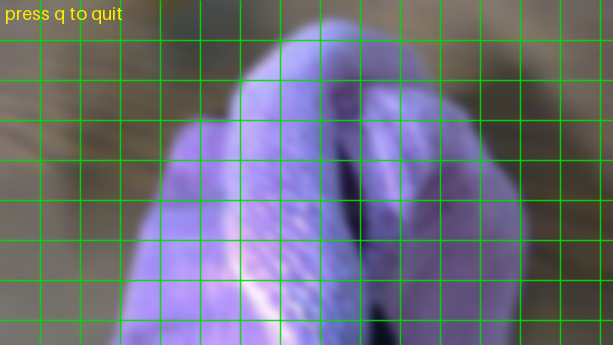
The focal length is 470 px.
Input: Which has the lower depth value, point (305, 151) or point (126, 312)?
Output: Point (305, 151).
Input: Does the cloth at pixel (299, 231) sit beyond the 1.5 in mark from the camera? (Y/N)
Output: Y.
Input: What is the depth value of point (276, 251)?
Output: About 3.3 in.
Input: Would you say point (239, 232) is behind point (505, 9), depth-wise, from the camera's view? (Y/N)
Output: N.
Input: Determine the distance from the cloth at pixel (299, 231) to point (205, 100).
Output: About 7.7 in.
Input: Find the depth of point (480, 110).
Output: About 8.5 in.
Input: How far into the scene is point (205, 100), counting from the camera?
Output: About 10.5 in.
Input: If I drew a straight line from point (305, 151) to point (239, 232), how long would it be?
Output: About 0.8 in.
